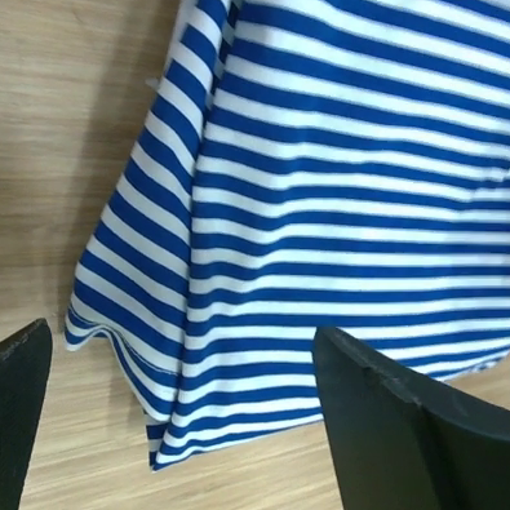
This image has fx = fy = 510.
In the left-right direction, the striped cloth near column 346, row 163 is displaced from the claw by 2 inches to the right.
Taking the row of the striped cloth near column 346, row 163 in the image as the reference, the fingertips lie below it.
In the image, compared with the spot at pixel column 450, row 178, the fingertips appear lower.
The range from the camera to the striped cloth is 7 inches.
